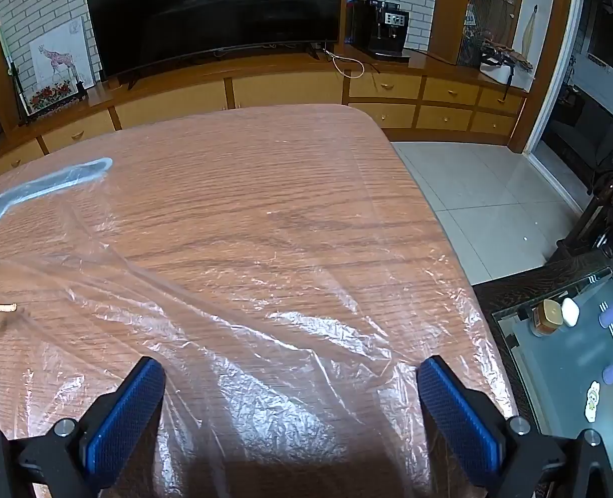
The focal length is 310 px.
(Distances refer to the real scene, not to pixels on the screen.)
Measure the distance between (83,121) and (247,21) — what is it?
3.069 feet

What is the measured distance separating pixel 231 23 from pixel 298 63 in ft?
1.304

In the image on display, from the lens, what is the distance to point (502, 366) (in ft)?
0.360

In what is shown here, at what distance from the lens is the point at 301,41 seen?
4.390 ft

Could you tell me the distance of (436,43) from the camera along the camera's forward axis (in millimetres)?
1678

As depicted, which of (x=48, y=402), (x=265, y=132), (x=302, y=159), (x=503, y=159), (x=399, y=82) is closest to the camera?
(x=48, y=402)

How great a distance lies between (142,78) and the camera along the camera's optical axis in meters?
1.272

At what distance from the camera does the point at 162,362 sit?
10.8 cm

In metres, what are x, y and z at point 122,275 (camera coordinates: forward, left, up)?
(0.135, 0.092, -0.012)

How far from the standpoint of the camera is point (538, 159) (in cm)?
181.2

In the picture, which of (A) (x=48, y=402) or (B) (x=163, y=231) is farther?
(B) (x=163, y=231)

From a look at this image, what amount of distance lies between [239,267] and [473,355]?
113 millimetres

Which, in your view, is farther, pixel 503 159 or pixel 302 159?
pixel 503 159

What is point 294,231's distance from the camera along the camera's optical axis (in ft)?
0.509

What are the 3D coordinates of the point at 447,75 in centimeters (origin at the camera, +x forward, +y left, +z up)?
(145.5, -81.9, 102.6)

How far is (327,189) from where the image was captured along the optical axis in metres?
0.178

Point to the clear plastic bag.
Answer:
(289, 321)

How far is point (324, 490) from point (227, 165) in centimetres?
18.5
